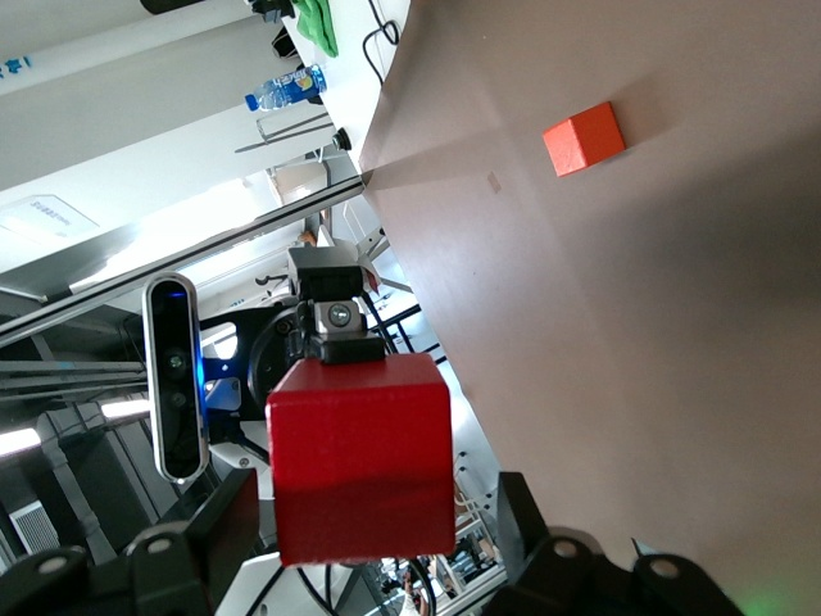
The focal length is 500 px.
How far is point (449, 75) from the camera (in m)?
0.715
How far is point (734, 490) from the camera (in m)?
0.552
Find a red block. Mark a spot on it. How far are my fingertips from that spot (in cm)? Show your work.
Where the fingertips would meet: pixel (381, 490), depth ≈ 16.4 cm
Red block: pixel (357, 430), depth ≈ 14.9 cm
Forward = object depth − fingertip depth = 14.9 − 16.4 = -1.5 cm
Right of the fingertips ≈ -0.6 cm
Down from the fingertips ≈ -2.4 cm
Straight-line distance = √(forward² + right² + down²) = √((-1.5)² + (-0.6)² + (-2.4)²) = 2.9 cm
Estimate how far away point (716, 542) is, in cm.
62.7
